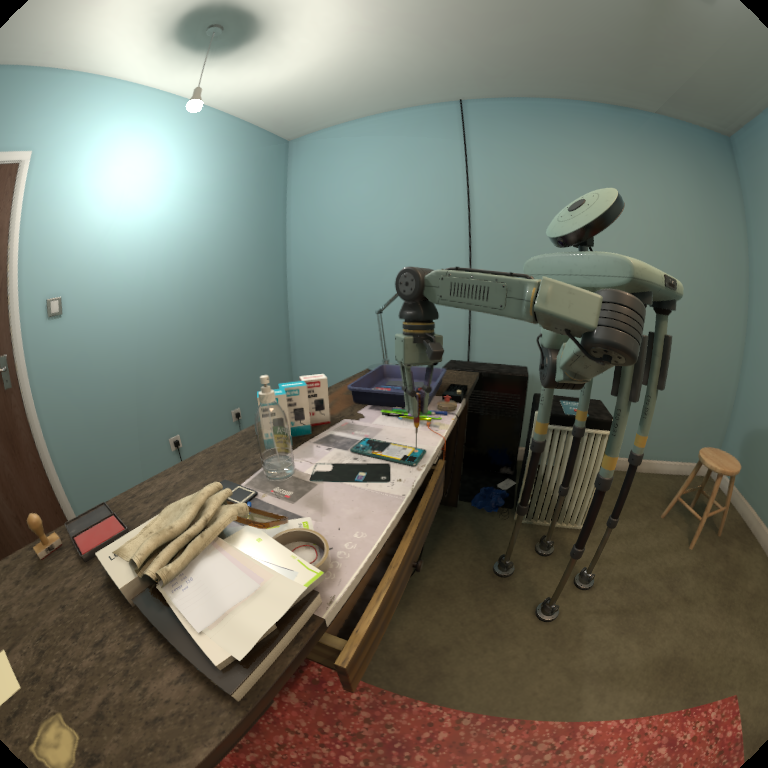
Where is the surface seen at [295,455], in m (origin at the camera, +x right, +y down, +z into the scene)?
(-0.206, 0.166, 0.702)

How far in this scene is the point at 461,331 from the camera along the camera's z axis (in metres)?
2.035

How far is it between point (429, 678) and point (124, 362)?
1979mm

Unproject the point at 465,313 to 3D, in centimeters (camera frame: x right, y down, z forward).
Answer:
(53.5, -46.3, 199.2)

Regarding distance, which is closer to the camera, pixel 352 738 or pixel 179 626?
pixel 179 626

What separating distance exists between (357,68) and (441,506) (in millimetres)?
2654

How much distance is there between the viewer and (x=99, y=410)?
3.844ft

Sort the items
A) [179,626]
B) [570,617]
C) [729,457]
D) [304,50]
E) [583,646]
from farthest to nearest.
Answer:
[304,50] → [729,457] → [570,617] → [583,646] → [179,626]

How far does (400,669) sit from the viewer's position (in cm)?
74.0

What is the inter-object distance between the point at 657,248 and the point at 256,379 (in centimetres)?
300.2

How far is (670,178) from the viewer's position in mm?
1124

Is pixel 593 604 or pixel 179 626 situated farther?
pixel 593 604

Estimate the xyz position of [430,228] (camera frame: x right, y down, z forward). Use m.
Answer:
(0.311, -1.041, 1.924)

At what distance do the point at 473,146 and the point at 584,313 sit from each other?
198.0cm

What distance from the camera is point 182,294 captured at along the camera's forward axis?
1603 millimetres

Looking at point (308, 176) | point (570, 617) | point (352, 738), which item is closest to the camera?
point (352, 738)

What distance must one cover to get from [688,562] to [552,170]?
2375 mm

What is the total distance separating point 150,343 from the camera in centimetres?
144.7

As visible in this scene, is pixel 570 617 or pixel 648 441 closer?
pixel 570 617

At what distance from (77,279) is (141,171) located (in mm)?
715

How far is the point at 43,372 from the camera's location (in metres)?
0.856

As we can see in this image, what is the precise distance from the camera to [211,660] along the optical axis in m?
0.193

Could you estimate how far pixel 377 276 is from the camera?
2.167 m
